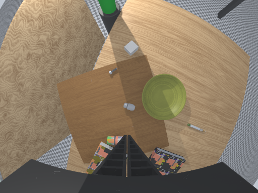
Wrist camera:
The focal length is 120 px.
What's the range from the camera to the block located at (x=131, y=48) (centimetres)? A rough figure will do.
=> roughly 38 centimetres
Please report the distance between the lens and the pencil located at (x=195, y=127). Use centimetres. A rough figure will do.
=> roughly 42 centimetres
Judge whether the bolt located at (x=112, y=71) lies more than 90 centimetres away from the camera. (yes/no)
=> no
